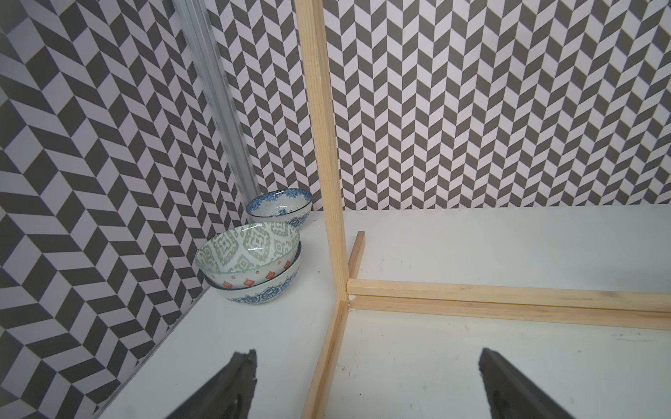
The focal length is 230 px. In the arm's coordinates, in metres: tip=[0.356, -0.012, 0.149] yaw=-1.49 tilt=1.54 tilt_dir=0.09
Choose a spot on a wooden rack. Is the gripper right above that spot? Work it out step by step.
Wooden rack: at (326, 145)
Spot straight below the gripper: below the image
Error right in the image ≈ -0.021 m
Error up in the image ≈ 0.151 m
Image right, in the arm's axes = (cos(yaw), sin(yaw)) = (cos(-1.49), sin(-1.49)) = (0.081, -0.997)
Image up, in the arm's axes = (-sin(yaw), cos(yaw)) = (0.997, 0.081)
Move = error right × image right + error up × image up = -0.021 × (0.081, -0.997) + 0.151 × (0.997, 0.081) = (0.149, 0.033) m
Target = tip + move = (0.356, -0.012) + (0.149, 0.033) = (0.505, 0.021) m
Length of the move = √(0.149² + 0.033²) = 0.153 m
Lined up (within 0.02 m)? 0.153 ≥ 0.02, so no
